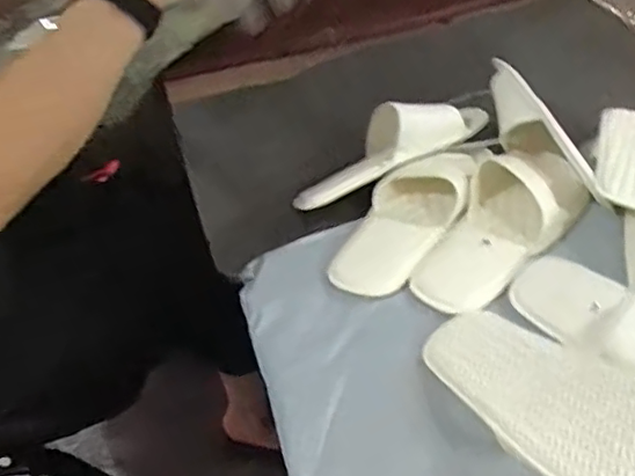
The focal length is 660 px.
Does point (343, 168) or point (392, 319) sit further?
point (343, 168)

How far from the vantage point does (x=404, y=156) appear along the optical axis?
0.722 metres

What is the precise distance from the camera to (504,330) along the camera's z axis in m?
0.546

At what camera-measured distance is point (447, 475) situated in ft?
1.637

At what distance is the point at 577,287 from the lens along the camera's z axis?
1.883 feet

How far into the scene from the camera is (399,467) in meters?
0.514

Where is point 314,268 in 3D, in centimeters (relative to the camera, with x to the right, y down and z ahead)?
(-0.1, 3.0, 67.6)

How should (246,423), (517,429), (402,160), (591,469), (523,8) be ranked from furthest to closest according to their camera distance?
(246,423), (523,8), (402,160), (517,429), (591,469)

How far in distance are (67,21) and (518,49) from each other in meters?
0.716

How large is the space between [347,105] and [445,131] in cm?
38.7

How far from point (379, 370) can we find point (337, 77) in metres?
0.581

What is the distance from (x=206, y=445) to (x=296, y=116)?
65.1 centimetres

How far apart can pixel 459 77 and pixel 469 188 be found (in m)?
0.459

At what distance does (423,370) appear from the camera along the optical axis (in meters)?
0.568

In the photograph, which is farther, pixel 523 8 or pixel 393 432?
pixel 523 8

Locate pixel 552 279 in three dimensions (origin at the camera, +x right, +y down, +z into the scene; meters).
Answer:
(0.218, 0.039, 0.590)

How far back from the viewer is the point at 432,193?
2.322ft

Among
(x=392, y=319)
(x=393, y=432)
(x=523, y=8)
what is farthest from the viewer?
(x=523, y=8)

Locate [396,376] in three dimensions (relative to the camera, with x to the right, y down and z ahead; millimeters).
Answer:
(70, 120, 571)

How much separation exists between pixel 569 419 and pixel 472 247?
0.763 ft

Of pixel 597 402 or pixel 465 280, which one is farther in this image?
pixel 465 280

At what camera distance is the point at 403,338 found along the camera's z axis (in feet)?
1.945

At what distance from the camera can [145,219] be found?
95.3 cm
